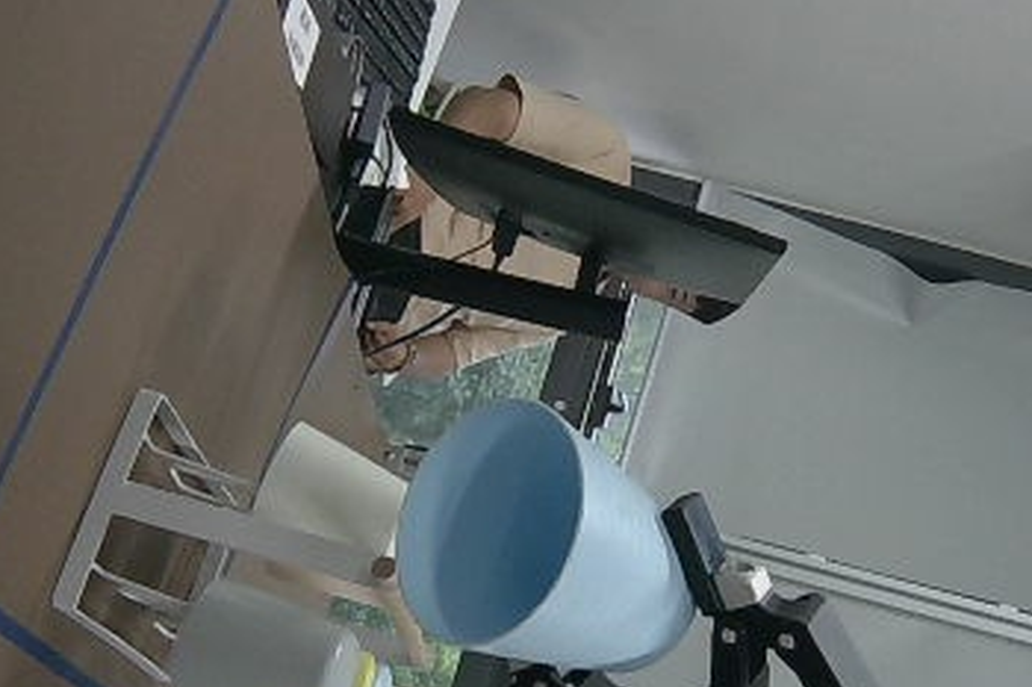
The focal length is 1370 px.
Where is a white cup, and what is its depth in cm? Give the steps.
Position in the image: (535, 555)
Opposite edges: (424, 463), (652, 659)
Size in the image = sqrt((652 - 424)^2 + (659 - 463)^2) = 301 px
Real size: about 10.4 cm
Depth = focal length * real size / size in the image = 1370 * 10.4 / 301 = 47.3 cm
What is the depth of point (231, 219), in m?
0.852
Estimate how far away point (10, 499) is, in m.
0.659
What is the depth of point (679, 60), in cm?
275.4
